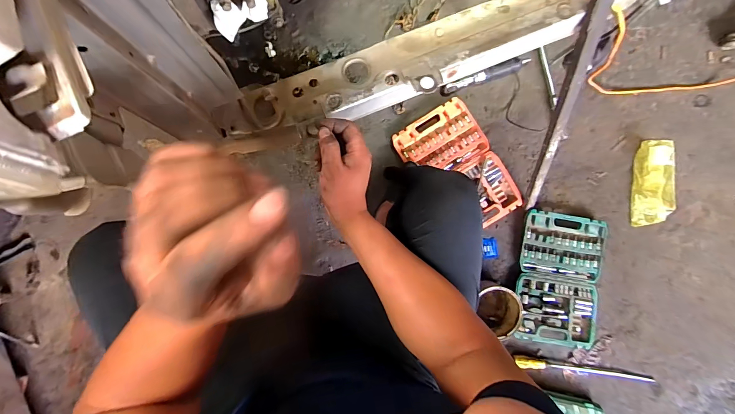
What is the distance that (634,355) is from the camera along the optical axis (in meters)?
1.05

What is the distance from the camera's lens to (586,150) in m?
1.12

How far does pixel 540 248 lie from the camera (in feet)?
3.41

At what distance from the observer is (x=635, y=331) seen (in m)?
1.06

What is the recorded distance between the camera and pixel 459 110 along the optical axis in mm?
1037

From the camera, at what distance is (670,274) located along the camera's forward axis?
1.07m

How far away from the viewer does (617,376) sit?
1.04 m

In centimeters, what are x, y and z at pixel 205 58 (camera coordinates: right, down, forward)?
(-19.6, -17.9, 40.3)

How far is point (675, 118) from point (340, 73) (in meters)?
1.15

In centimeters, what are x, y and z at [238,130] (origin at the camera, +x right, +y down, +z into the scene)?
(-20.5, -12.1, 53.0)

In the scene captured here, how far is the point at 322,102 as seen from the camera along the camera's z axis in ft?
1.77

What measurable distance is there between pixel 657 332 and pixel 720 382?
24.0 centimetres

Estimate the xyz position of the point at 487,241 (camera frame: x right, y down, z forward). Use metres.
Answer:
(0.380, 0.108, 1.056)

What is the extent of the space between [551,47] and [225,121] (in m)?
1.02

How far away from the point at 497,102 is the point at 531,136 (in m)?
0.15

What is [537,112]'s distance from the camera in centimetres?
108.2

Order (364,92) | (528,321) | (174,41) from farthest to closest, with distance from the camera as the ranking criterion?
(528,321) → (364,92) → (174,41)

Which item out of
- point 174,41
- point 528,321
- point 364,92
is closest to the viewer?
point 174,41

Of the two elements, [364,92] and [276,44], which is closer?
[364,92]

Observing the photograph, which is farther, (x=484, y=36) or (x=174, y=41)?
(x=484, y=36)

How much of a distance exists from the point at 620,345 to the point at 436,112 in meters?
0.93

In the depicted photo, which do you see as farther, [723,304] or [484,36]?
[723,304]

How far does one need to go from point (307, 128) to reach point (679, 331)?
1.32 meters
